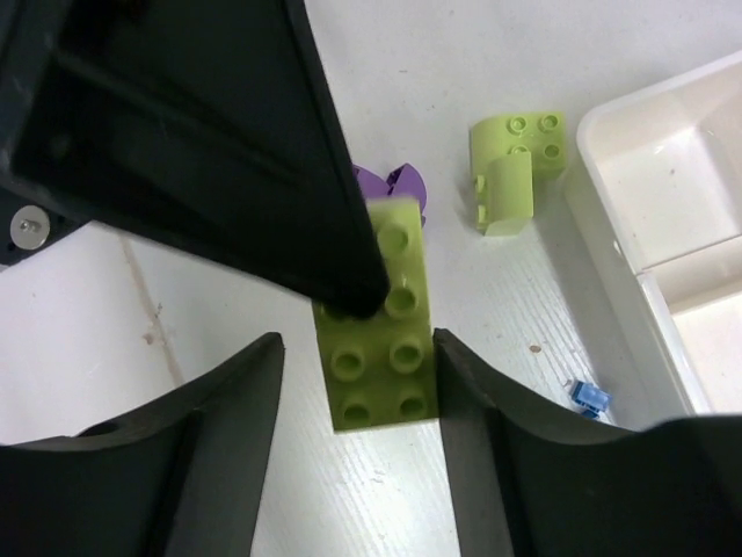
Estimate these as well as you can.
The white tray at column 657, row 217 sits 19.3 centimetres from the gripper's fingertips.
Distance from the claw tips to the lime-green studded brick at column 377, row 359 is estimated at 2.7 centimetres.
